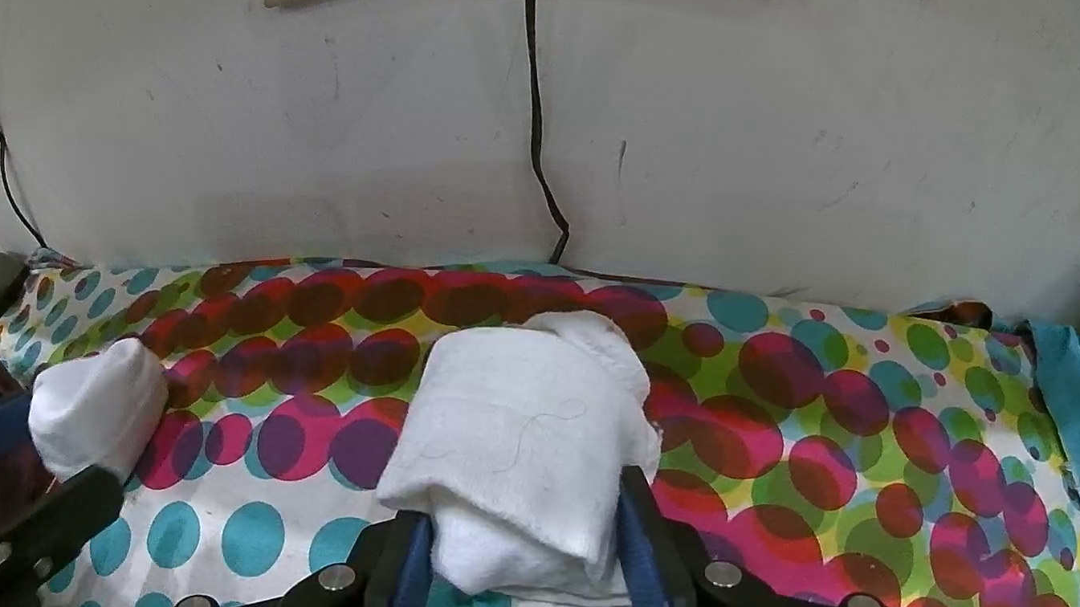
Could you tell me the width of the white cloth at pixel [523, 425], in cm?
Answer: About 4.8 centimeters.
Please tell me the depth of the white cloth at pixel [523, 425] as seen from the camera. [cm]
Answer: Somewhere near 9.8 centimeters.
